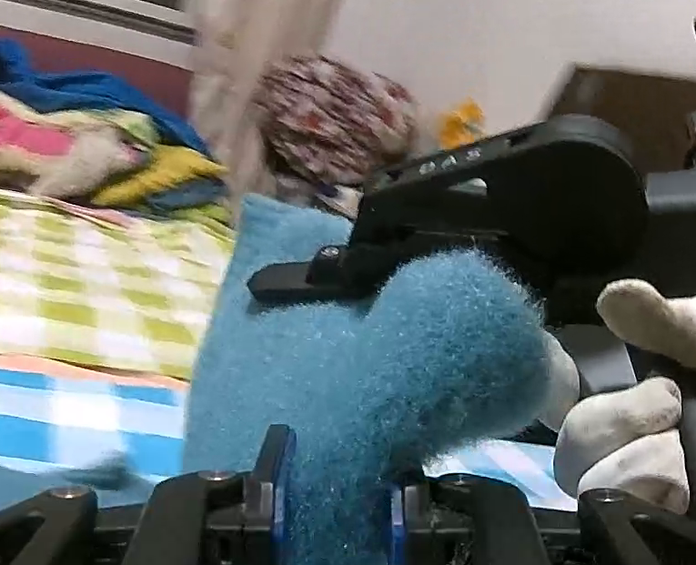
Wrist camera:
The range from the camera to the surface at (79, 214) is 3.7 ft.
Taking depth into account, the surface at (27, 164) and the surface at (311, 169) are 2.8 ft apart.
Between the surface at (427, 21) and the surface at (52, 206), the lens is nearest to the surface at (52, 206).
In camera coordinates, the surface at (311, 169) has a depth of 6.6 ft.
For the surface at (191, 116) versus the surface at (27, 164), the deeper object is the surface at (191, 116).
